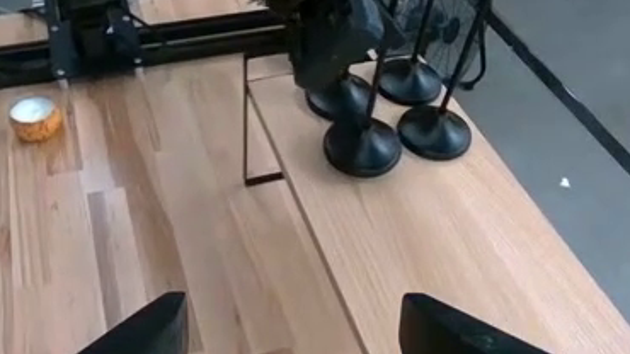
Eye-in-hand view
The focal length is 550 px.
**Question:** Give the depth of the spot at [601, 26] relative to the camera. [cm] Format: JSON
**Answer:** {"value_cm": 269.0}

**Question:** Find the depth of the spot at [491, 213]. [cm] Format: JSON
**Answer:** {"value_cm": 48.8}

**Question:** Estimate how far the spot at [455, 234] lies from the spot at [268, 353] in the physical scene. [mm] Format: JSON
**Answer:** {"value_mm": 211}

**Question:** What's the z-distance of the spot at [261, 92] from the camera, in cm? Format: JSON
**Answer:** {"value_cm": 56.0}

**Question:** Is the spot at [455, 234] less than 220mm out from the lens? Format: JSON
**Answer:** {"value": false}

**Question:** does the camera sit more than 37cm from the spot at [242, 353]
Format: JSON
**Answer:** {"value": true}

